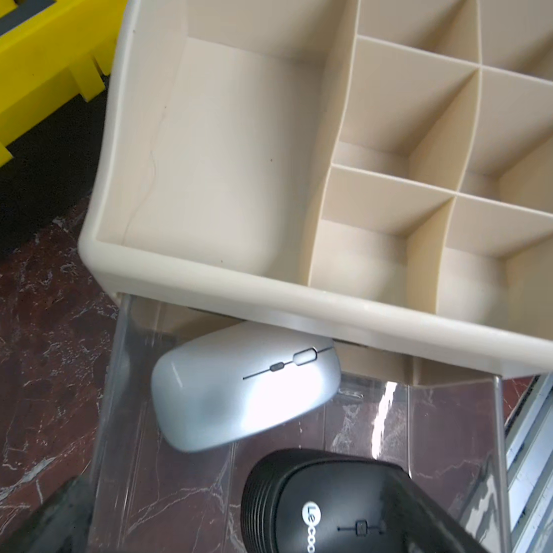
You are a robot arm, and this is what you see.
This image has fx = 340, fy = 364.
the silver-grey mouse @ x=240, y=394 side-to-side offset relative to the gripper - right by 0.3 cm
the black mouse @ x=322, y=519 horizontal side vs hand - right
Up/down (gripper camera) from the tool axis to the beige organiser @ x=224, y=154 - up
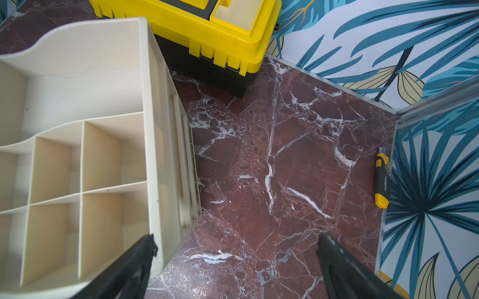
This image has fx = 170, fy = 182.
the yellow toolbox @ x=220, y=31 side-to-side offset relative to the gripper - left by 3.0 cm
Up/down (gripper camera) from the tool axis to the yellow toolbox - up
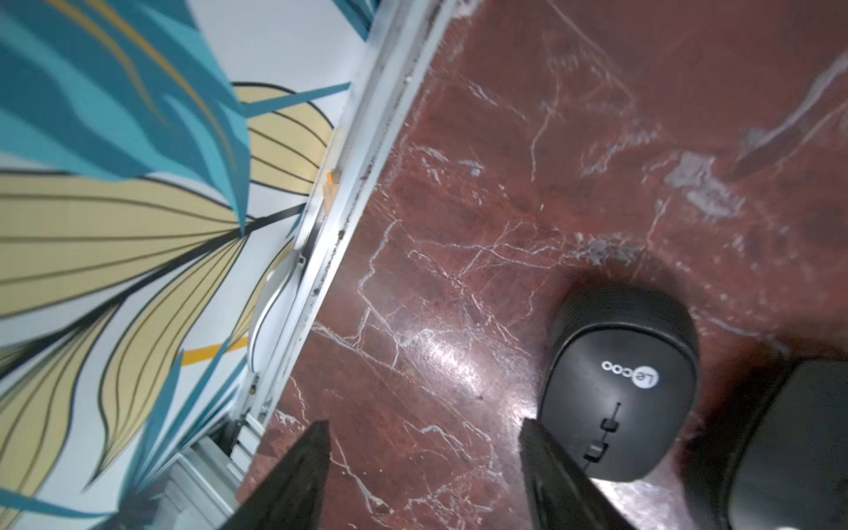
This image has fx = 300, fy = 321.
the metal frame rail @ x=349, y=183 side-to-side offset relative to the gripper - left by 5.1 cm
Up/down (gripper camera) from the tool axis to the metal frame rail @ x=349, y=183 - up
